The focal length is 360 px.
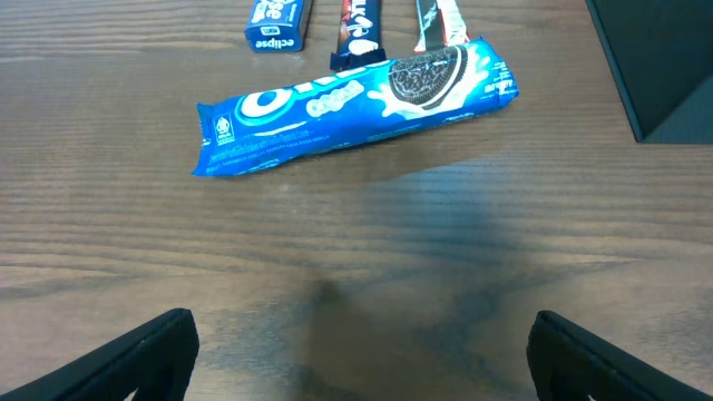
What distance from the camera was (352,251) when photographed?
193 mm

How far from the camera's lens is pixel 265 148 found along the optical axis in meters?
0.20

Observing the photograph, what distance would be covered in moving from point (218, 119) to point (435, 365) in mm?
165

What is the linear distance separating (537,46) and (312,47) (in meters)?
0.16

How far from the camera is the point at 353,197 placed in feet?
0.68

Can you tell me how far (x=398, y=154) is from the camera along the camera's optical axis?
0.723 feet

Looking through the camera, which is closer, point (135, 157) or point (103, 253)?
point (103, 253)

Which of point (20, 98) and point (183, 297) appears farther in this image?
point (20, 98)

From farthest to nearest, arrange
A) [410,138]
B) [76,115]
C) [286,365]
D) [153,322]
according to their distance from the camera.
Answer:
[76,115] → [410,138] → [286,365] → [153,322]

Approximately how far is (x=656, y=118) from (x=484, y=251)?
0.12m

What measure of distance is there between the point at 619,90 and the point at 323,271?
21.8 cm

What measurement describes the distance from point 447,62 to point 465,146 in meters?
0.05

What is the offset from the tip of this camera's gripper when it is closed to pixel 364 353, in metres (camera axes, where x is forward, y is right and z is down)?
(0.074, 0.004, 0.038)

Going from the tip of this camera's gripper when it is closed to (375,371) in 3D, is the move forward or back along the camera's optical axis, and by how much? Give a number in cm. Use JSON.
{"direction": "forward", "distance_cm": 7.0}

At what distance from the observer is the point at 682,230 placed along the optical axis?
0.609 ft

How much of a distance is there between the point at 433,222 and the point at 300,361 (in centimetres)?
9.8

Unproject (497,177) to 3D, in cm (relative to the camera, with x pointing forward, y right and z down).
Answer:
(20.8, 8.0, -1.3)

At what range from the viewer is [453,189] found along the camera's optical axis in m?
0.21

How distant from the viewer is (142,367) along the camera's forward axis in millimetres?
74

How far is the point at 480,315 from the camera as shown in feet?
0.57

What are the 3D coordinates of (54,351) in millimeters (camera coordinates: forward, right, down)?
(180, -153, 75)

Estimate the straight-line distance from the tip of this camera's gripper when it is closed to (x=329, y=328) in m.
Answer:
0.09

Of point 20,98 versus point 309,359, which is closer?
point 309,359

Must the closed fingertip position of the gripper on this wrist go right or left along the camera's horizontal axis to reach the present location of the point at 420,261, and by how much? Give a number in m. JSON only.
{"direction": "right", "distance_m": 0.033}

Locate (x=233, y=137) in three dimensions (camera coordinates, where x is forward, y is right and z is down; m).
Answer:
(0.192, -0.067, -0.034)

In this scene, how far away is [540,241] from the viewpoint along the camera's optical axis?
0.617ft

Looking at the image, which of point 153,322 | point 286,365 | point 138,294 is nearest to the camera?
point 153,322
